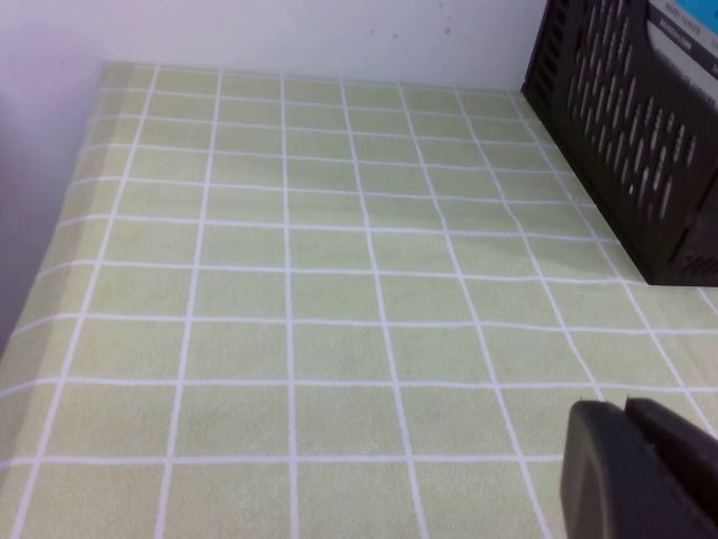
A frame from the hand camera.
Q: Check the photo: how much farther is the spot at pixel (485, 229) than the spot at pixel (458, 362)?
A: Roughly 93 mm
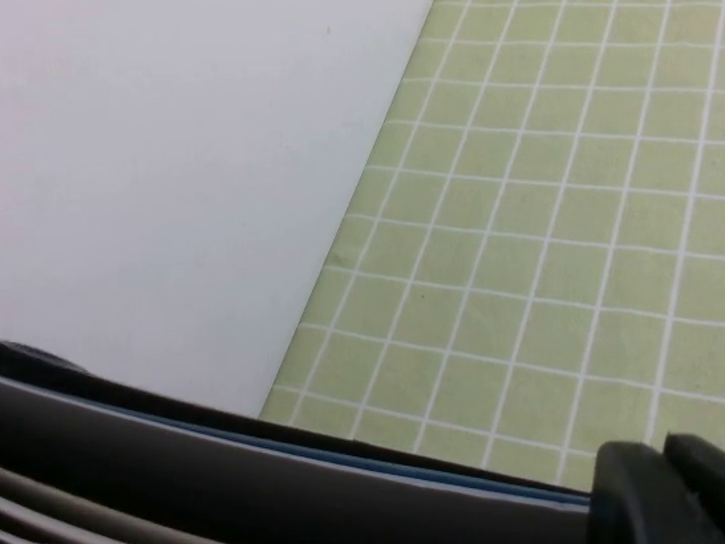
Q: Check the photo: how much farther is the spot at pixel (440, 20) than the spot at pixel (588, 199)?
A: Roughly 160 mm
